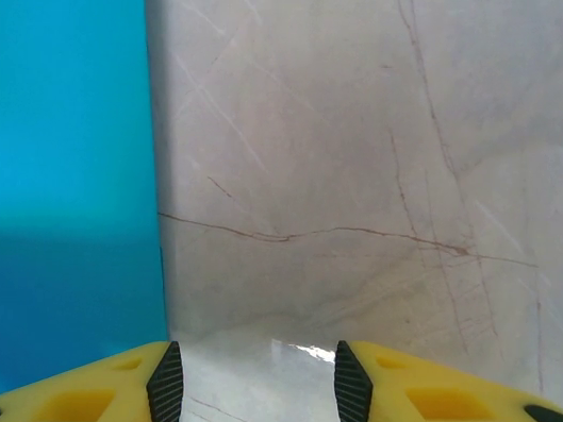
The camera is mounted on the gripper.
Q: Tell me the gap between the fingertips and the teal-blue paper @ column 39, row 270. [mm]
A: 59 millimeters
